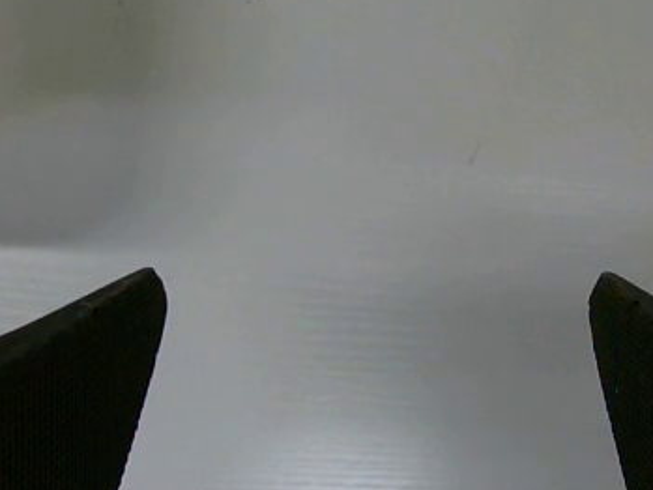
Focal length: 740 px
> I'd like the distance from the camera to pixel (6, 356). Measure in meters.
0.103 meters
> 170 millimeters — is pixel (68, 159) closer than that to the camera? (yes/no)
no
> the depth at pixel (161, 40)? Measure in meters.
0.328 meters
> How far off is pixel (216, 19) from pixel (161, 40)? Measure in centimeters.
2.6 centimeters
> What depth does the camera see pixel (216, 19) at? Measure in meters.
0.330 meters
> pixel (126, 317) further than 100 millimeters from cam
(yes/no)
yes
